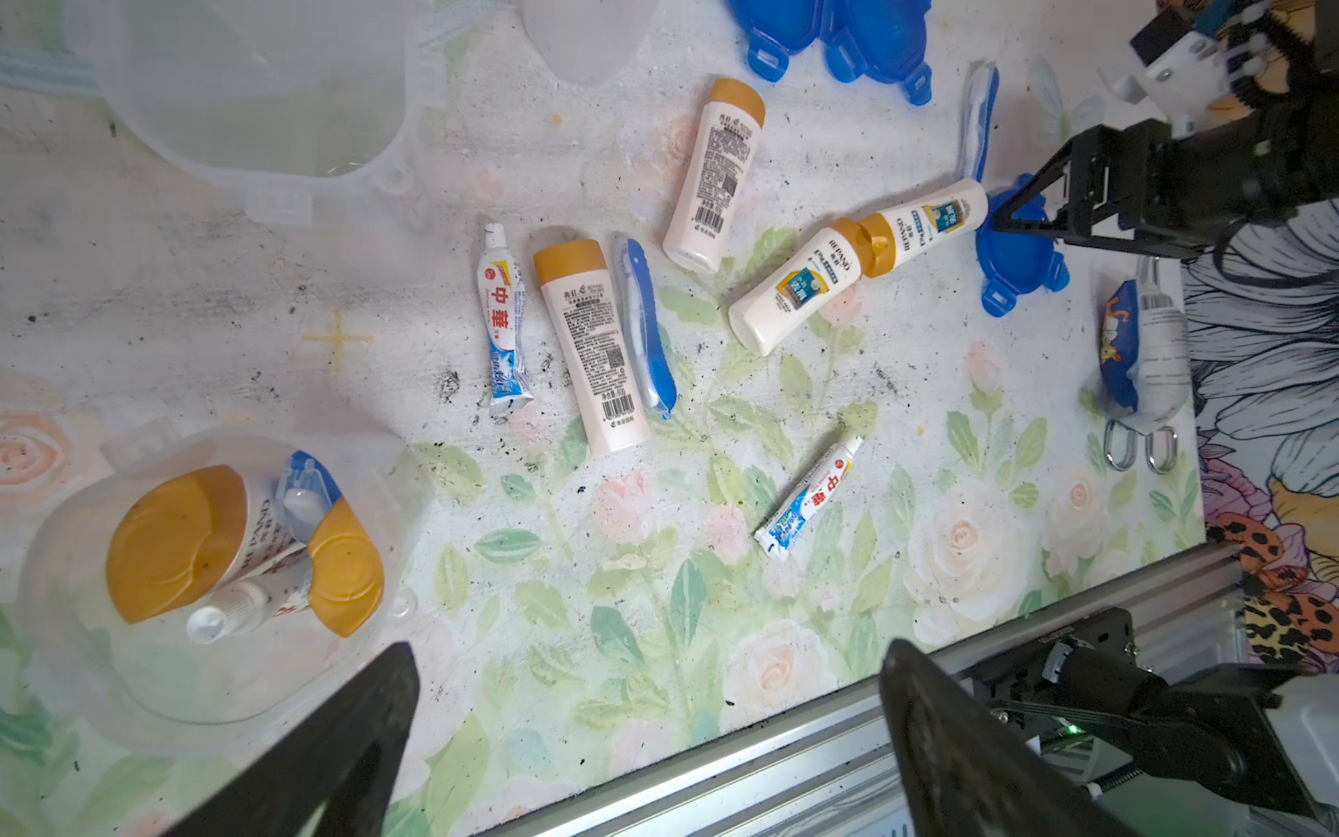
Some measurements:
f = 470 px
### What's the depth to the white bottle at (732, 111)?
I'd estimate 30.7 centimetres.

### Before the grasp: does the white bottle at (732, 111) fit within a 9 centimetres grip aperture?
yes

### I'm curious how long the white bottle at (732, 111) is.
I'd guess 12.4 centimetres.

